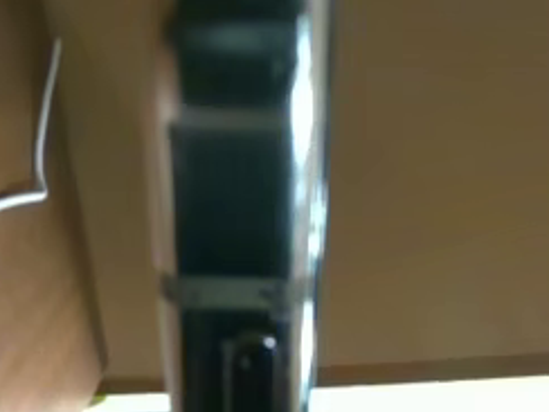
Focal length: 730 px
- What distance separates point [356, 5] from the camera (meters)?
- about 0.840 meters
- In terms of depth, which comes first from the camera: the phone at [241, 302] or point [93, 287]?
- the phone at [241, 302]
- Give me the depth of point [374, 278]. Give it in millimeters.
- about 916 millimeters
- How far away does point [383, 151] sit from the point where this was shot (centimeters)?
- about 87.5 centimeters
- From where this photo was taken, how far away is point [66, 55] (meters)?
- about 0.904 meters
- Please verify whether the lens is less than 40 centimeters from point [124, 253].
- no
